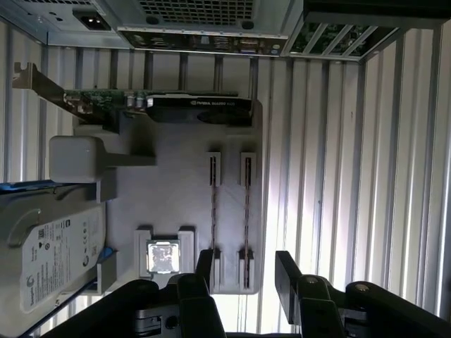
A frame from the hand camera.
Q1. in the image, relative to the square chip, is the ram left or right?
A1. right

Q2. The ram: which way does the gray holder near x=177, y=191 have to move to get there, right or left?
A2. right

Q3. On the screen, which way vertically is the square chip from the gray holder near x=177, y=191? Up or down?
A3. down

Q4. Is the square chip too wide to fit in a gripper that opens to 2 cm? Return a boolean.
A4. true

